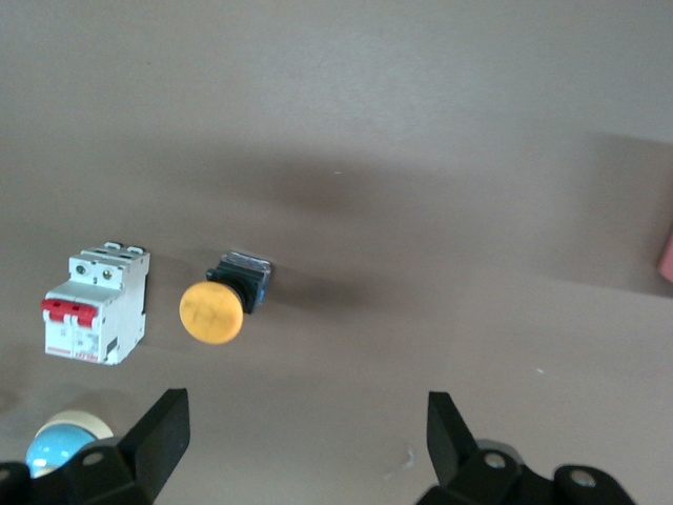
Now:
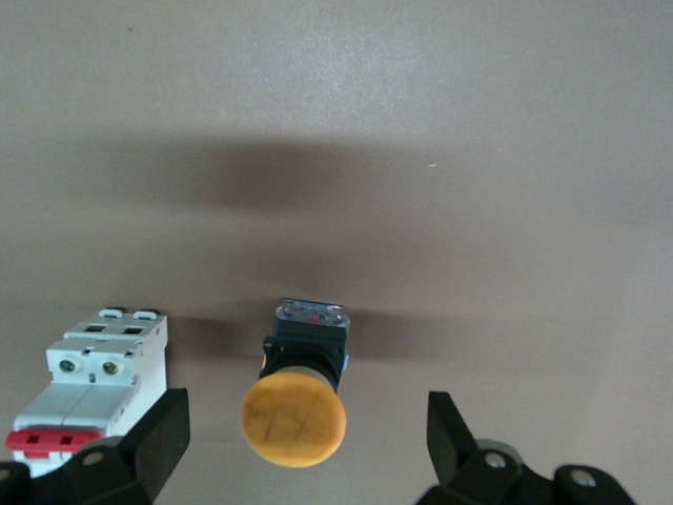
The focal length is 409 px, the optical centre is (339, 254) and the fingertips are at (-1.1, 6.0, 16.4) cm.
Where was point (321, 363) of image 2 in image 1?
[240, 288]
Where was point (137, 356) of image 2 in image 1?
[125, 271]
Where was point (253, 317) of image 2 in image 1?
[209, 261]
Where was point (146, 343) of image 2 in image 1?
[133, 265]
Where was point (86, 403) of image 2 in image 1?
[90, 293]
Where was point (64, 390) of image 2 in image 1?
[77, 285]
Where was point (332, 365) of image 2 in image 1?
[247, 291]
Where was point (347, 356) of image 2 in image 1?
[262, 290]
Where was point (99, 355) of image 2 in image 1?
[101, 265]
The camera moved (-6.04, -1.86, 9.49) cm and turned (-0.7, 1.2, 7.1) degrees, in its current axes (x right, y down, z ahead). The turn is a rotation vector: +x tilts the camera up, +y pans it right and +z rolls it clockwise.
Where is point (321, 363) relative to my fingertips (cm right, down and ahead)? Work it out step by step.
Match in image 1: (240, 288)
Lens distortion: small
Without the rotation = (240, 288) rotated by (0.7, -1.2, -7.1) degrees = (236, 296)
Disparity in x = 236 - 321 = -85 px
Pixels from centre = 236 - 339 = -103 px
Depth = (focal length * move right - pixels from centre * move ahead) / disparity = (409 * (-6.04) - (-103) * 9.49) / (-85) = (-2470.36 - (-977.47)) / (-85) = -1492.89 / (-85) = 17.6 cm
Right of the camera = (x - centre x) * depth / focal length = (321 - 339) * 17.6 / 409 = -0.8 cm
Down from the camera = (y - centre y) * depth / focal length = (363 - 254) * 17.6 / 409 = 4.7 cm
From the fingertips = (right, down, depth) - fingertips = (-0.8, 4.7, 17.6) - (-1.1, 6.0, 16.4) = (0.3, -1.3, 1.2) cm
Between the fingers? maybe
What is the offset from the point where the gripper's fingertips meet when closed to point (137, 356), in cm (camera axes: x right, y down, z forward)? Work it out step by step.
Match in image 1: (125, 271)
Lens distortion: small
Without the rotation = (125, 271) rotated by (0.7, -1.2, -7.1) degrees = (118, 293)
Disparity in y = 293 - 356 = -63 px
Pixels from centre = 293 - 254 = 39 px
Depth = (focal length * move down - pixels from centre * move ahead) / disparity = (409 * (-1.86) - 39 * 9.49) / (-63) = (-760.74 - 370.11) / (-63) = -1130.85 / (-63) = 17.9 cm
Right of the camera = (x - centre x) * depth / focal length = (137 - 339) * 17.9 / 409 = -8.8 cm
Down from the camera = (y - centre y) * depth / focal length = (356 - 254) * 17.9 / 409 = 4.5 cm
From the fingertips = (right, down, depth) - fingertips = (-8.8, 4.5, 17.9) - (-1.1, 6.0, 16.4) = (-7.7, -1.5, 1.5) cm
Between the fingers? no
